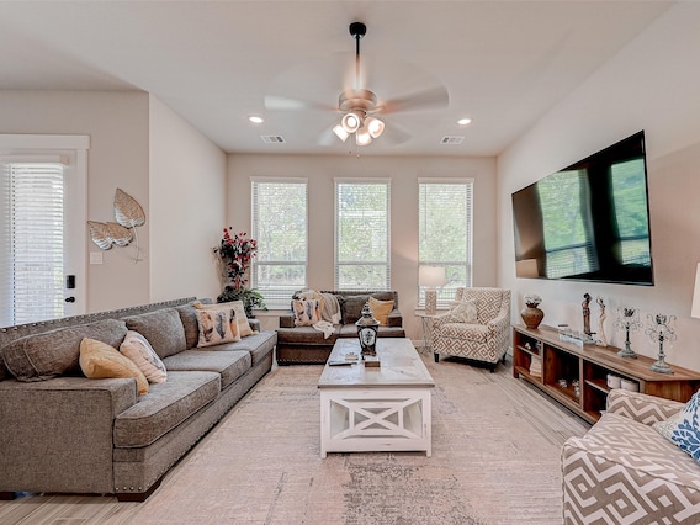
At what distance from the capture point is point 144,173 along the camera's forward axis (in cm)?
351

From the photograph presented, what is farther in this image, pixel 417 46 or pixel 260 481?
pixel 417 46

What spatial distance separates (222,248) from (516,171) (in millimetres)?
4279

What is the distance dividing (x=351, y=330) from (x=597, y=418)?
8.73 ft

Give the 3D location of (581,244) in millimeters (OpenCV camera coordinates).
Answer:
(1962, -151, 2858)

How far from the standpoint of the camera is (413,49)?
8.83ft

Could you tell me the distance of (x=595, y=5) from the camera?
218 cm

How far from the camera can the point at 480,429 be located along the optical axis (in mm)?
2591

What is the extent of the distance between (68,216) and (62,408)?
7.82 feet

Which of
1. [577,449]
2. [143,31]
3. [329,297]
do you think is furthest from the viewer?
[329,297]

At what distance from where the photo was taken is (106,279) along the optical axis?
3.51m

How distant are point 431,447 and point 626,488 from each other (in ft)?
4.57

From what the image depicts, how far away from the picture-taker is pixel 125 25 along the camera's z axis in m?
2.53

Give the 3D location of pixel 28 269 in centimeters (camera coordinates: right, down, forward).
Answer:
(-310, 7, 353)

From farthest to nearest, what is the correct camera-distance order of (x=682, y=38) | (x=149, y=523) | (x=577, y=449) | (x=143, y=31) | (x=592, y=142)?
1. (x=592, y=142)
2. (x=143, y=31)
3. (x=682, y=38)
4. (x=149, y=523)
5. (x=577, y=449)

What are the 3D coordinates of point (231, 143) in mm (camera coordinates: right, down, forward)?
(-1653, -1665, 4965)

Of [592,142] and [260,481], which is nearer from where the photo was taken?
[260,481]

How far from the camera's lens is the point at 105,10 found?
94.0 inches

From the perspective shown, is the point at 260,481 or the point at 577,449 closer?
the point at 577,449

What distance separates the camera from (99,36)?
8.76 feet

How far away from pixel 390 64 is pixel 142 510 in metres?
2.72

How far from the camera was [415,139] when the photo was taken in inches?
180

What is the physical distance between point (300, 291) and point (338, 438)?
2.96 metres
